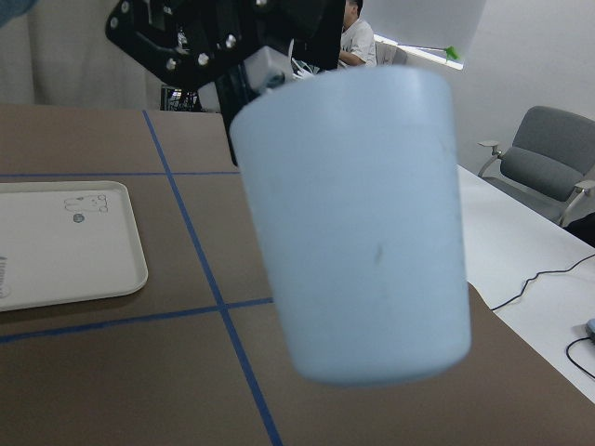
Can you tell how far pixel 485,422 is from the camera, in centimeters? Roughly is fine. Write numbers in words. Forty-eight centimetres.
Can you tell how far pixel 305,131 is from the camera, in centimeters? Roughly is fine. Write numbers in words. Fourteen centimetres.
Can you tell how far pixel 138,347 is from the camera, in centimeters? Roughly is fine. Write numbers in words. Forty-eight centimetres.
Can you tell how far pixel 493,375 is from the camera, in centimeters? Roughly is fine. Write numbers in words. Fifty-four centimetres.
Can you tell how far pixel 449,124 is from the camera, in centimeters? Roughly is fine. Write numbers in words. Sixteen centimetres.
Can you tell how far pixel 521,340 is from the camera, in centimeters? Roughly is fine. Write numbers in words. Sixty-one centimetres.
